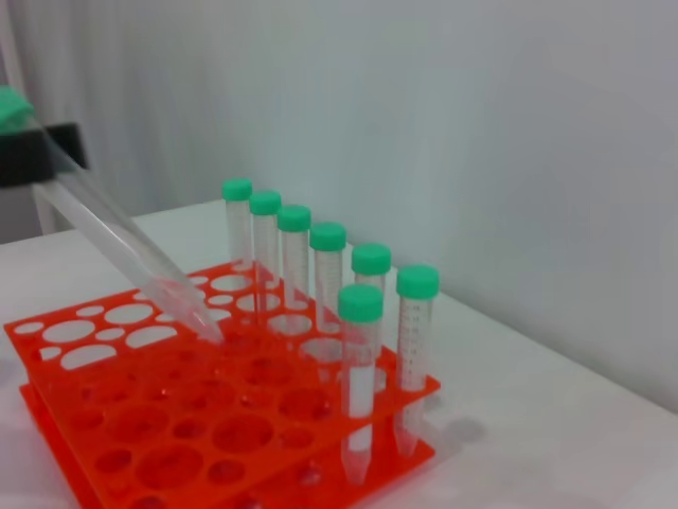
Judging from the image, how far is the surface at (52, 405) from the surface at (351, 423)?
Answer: 0.154 m
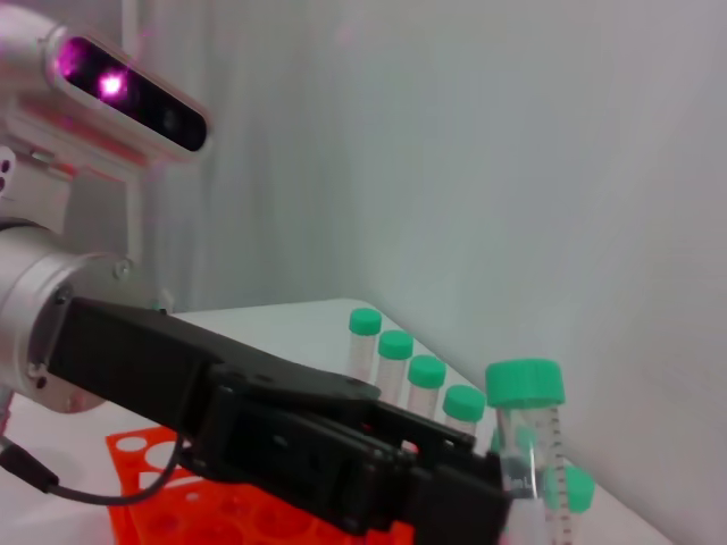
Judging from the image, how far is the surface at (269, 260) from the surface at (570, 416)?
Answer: 0.549 m
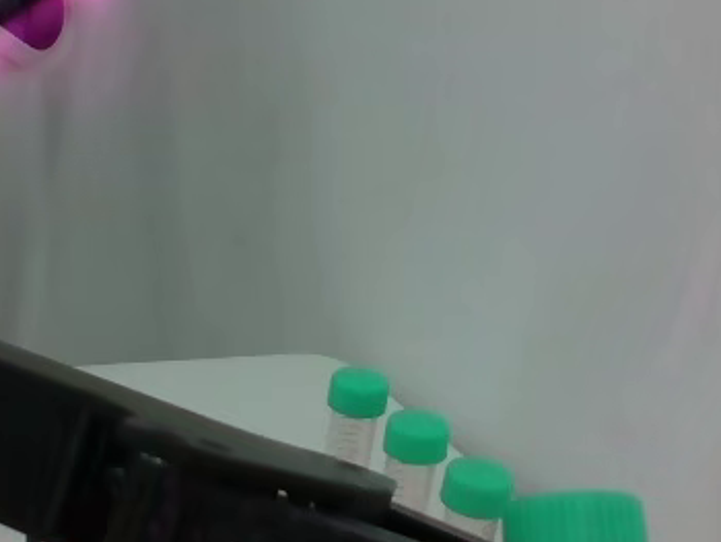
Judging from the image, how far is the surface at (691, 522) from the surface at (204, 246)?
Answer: 0.457 m
